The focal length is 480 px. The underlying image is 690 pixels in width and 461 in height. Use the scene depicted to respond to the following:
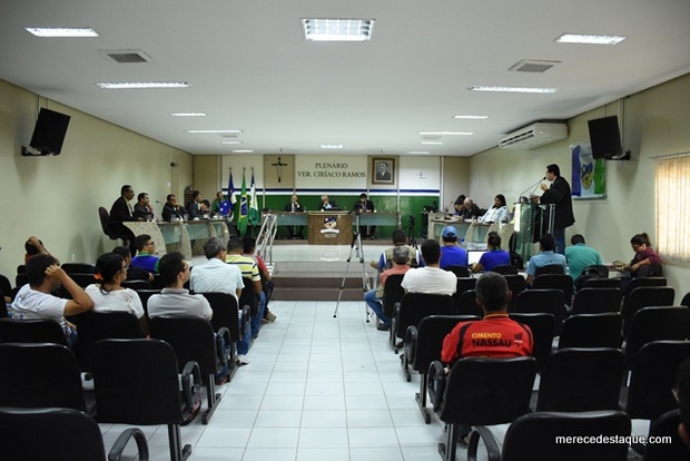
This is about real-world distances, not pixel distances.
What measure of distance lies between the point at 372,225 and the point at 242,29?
1041 cm

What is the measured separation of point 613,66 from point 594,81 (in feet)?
2.41

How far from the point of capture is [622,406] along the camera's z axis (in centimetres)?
246

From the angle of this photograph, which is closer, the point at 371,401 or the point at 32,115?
the point at 371,401

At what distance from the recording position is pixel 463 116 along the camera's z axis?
346 inches

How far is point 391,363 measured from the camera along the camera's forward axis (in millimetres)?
4566

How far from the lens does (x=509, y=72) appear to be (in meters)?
5.91

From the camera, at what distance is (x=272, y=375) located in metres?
4.20

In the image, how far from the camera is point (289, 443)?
2.94 meters

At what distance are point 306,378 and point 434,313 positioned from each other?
4.05 feet

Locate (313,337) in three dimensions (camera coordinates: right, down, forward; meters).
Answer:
(-0.36, 1.22, 5.48)

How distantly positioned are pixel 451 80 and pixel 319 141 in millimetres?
6685

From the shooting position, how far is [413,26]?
439 cm

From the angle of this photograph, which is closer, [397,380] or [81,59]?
[397,380]

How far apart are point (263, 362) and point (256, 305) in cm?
57

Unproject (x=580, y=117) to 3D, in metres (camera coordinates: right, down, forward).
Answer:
(4.25, -2.04, 8.73)

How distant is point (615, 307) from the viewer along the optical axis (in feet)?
13.7

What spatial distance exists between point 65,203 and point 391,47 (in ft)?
20.8

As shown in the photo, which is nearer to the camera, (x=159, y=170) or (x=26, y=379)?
(x=26, y=379)

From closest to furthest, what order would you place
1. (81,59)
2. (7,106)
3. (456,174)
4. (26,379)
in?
(26,379) < (81,59) < (7,106) < (456,174)

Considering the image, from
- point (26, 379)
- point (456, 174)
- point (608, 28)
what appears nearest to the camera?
point (26, 379)

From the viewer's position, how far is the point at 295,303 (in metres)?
7.54

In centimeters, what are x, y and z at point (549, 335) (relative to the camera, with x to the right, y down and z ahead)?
(126, 65, 299)
